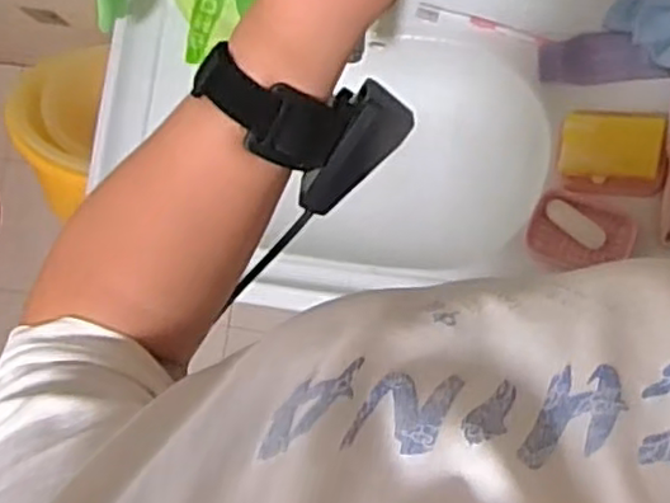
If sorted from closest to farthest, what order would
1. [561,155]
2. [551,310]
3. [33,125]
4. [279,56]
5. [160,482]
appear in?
[160,482] → [551,310] → [279,56] → [561,155] → [33,125]

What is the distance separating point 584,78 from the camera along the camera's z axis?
38.38 inches

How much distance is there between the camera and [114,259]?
15.09 inches

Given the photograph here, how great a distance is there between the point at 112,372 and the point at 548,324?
187 millimetres

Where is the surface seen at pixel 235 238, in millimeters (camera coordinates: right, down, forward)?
(-48, -6, 401)

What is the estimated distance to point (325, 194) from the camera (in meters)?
0.423

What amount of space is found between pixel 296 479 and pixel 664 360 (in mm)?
130

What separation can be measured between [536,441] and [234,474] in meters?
0.103

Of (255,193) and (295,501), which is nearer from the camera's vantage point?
(295,501)

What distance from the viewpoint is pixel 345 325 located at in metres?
0.338

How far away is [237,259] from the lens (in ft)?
1.364

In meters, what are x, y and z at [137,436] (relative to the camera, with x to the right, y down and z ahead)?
(-0.075, 0.071, 0.314)

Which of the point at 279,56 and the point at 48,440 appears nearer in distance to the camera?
the point at 48,440

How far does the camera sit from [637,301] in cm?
29.5

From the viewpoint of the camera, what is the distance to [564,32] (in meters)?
1.027

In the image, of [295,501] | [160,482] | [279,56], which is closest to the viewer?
[295,501]

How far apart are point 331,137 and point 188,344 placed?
0.422ft

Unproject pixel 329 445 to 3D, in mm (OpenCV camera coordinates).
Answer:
(-2, 66, 273)

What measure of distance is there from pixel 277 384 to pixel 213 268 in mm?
100

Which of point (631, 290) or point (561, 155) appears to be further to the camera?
point (561, 155)

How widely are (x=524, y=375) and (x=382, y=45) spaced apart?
2.729 feet

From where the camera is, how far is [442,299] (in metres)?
0.340

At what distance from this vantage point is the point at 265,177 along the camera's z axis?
1.292ft
